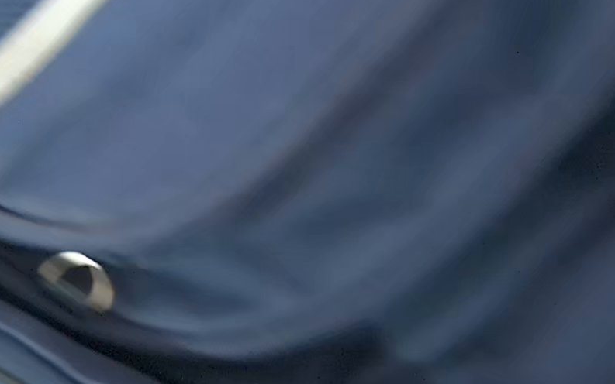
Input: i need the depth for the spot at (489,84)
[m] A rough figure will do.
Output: 0.10 m.
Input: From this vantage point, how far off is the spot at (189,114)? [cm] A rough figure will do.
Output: 9 cm.
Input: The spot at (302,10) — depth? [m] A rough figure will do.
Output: 0.09 m.
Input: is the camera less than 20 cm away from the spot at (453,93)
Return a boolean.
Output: True
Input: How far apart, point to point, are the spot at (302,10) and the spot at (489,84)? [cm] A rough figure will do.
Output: 3 cm.
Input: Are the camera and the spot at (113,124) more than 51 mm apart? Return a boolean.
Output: True
